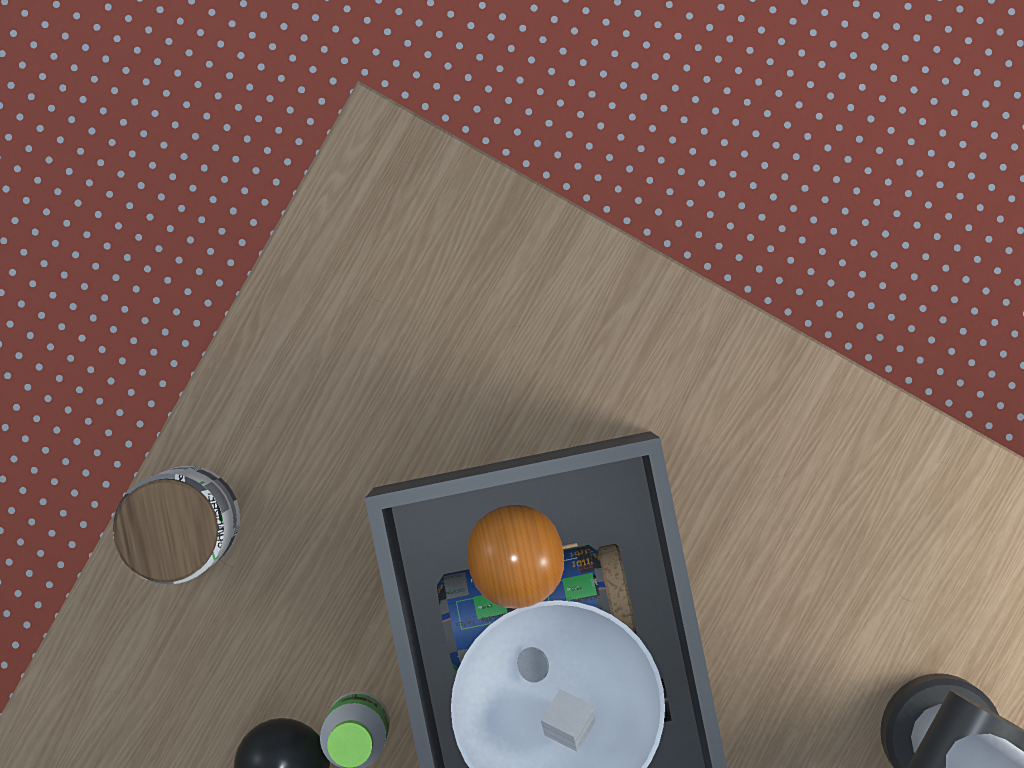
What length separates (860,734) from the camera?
1.867m

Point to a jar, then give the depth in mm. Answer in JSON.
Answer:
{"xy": [176, 524], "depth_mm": 1732}

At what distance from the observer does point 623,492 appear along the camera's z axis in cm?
186.0

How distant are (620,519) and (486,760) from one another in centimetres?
20.3

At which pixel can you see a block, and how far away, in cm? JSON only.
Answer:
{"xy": [568, 720], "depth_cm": 176.1}

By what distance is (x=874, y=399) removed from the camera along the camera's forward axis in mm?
1862

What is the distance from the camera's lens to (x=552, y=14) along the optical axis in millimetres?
2694

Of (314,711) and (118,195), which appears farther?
(118,195)

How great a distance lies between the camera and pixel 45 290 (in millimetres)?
2699

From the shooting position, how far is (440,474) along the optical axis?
6.083 ft

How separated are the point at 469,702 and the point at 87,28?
1157 mm

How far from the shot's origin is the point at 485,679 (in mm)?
1788

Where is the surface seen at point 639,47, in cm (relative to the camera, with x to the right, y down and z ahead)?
(13.1, -34.5, 269.5)

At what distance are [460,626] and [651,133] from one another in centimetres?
101.5

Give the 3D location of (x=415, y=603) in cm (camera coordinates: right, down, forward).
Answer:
(-6.8, 15.5, 186.2)

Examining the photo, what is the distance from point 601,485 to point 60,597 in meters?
1.007

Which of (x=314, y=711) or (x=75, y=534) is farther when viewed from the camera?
(x=75, y=534)

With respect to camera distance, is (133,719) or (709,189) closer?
(133,719)

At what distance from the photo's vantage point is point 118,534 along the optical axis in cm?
173.2
